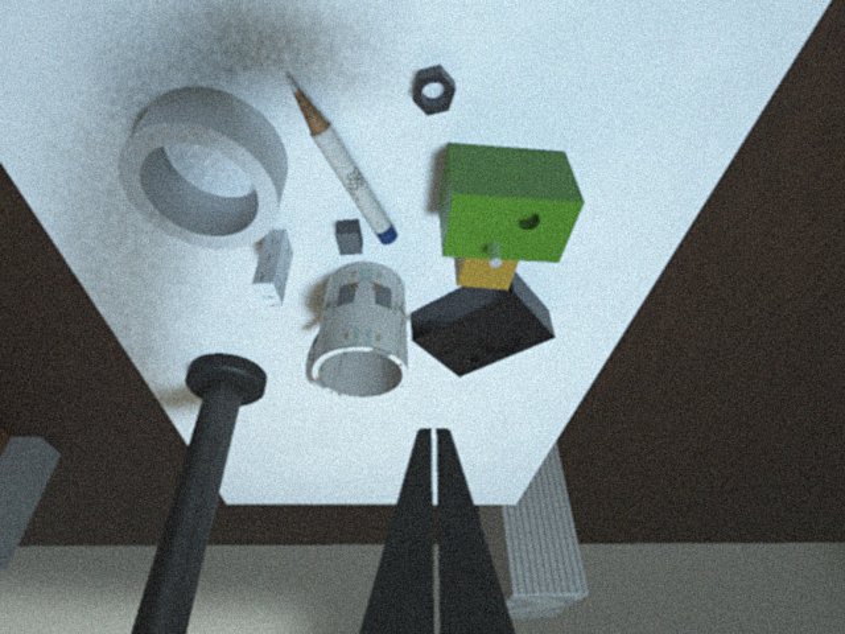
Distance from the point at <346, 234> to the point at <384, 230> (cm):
3.2
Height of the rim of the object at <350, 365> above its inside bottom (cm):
9.6
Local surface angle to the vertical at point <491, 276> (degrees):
90
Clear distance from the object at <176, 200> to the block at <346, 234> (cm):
5.0
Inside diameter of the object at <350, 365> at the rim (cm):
7.2
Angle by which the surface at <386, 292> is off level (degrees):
88
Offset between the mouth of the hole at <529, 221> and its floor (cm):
1.2
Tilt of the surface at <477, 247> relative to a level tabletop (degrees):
0
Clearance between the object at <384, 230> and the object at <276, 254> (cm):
7.1
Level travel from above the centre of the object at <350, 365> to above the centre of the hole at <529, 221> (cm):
18.4
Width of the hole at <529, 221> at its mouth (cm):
1.5
